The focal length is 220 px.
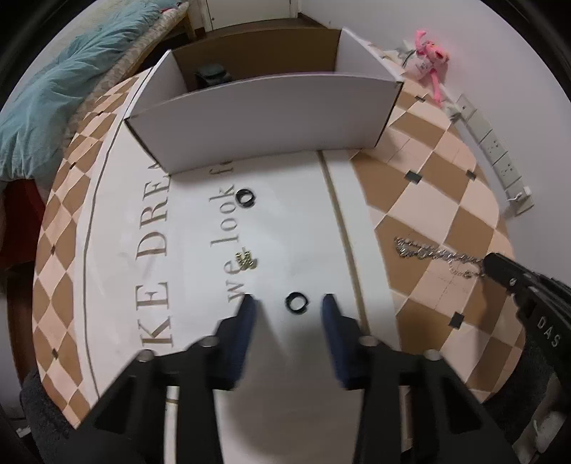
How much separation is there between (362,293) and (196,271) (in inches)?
4.21

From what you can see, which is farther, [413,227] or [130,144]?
[130,144]

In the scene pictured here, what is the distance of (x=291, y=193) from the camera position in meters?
0.150

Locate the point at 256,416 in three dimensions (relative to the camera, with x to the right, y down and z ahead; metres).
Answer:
(-0.020, 0.109, 0.104)

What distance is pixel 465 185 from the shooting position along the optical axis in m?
0.153

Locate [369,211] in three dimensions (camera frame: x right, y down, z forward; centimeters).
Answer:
(5.7, -2.2, 14.5)

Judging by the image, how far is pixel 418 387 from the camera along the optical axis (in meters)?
0.056

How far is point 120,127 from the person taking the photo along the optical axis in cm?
18.8

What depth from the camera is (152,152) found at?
0.127m

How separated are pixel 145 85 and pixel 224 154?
0.293ft

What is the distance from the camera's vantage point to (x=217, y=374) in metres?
0.065

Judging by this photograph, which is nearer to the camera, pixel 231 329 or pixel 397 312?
pixel 231 329

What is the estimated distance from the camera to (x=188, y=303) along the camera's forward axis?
0.127 meters

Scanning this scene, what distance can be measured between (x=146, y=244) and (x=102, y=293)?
6.1 cm

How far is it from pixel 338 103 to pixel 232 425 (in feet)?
0.713

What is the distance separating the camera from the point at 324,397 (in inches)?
4.26

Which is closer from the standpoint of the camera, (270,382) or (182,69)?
(270,382)
